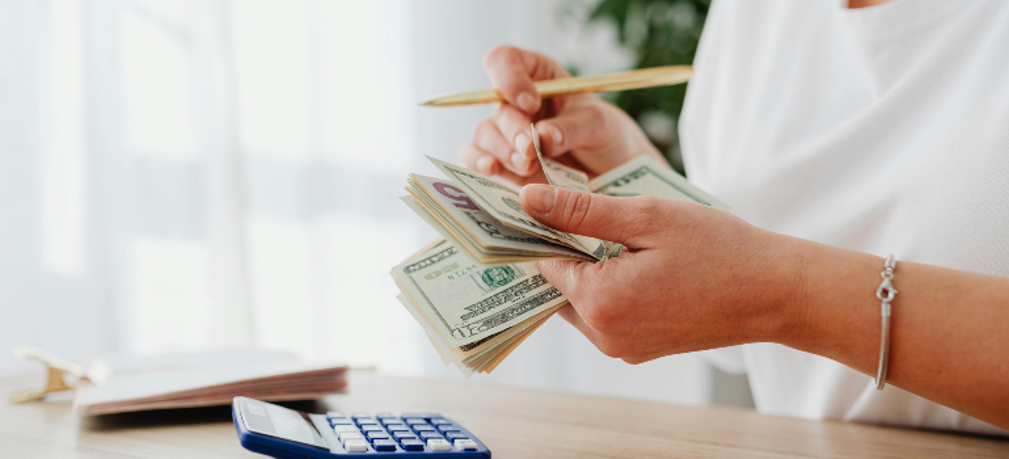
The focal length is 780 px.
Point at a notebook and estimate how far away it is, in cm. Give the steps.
Pixel: (202, 380)
Edge pixels: (76, 388), (346, 370)
Apparent span = sqrt((346 - 76)^2 + (388 - 370)^2) = 271 px
Real span: about 14.8 cm
Depth = focal length * real span / apparent span = 780 * 14.8 / 271 = 42.6 cm
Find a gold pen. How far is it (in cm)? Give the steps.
Pixel: (578, 84)
Edge pixels: (423, 102), (691, 71)
Apparent span = sqrt((691 - 423)^2 + (102 - 71)^2) = 270 px
Real span: about 15.9 cm
Depth = focal length * real span / apparent span = 780 * 15.9 / 270 = 45.9 cm
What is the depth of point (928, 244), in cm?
42.4
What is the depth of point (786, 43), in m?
0.604
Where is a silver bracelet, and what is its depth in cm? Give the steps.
Pixel: (885, 314)
Edge pixels: (881, 390), (890, 255)
Apparent span = sqrt((890 - 881)^2 + (390 - 255)^2) = 135 px
Real span: about 5.5 cm
Depth = focal length * real span / apparent span = 780 * 5.5 / 135 = 31.8 cm
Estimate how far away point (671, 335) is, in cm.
33.6
